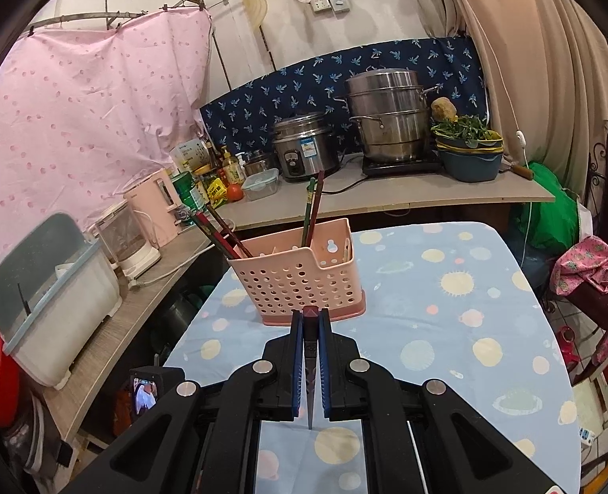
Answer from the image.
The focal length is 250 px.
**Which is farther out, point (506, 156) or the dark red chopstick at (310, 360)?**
Point (506, 156).

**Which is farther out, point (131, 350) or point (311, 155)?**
Point (311, 155).

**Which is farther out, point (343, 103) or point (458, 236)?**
Point (343, 103).

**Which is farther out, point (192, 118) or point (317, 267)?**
Point (192, 118).

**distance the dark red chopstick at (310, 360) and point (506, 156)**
1166 millimetres.

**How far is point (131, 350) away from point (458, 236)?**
1019 millimetres.

